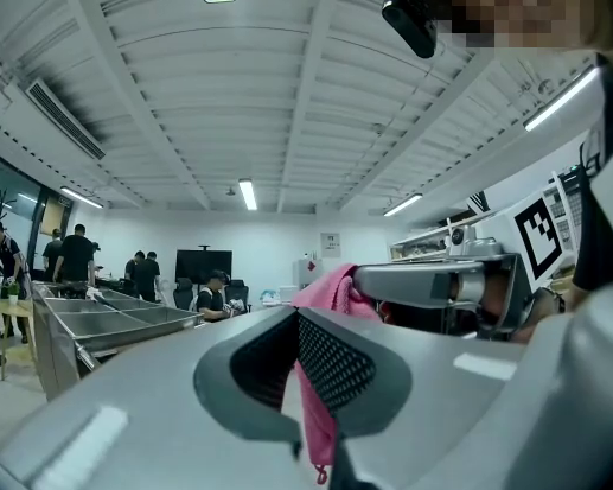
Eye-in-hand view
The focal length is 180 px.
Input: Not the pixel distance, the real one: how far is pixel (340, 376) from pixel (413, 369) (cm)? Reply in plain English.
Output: Pixel (340, 376) and pixel (413, 369) are 3.7 cm apart.
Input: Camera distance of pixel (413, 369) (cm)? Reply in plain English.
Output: The depth of pixel (413, 369) is 5.3 cm.
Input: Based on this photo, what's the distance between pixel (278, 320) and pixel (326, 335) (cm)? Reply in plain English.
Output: The estimated distance from pixel (326, 335) to pixel (278, 320) is 2.8 cm.
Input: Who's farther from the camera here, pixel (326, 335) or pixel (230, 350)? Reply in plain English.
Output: Looking at pixel (326, 335) and pixel (230, 350), the one further back is pixel (326, 335).
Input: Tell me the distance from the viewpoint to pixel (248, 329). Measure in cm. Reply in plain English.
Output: From where the picture was taken, pixel (248, 329) is about 8.4 cm away.
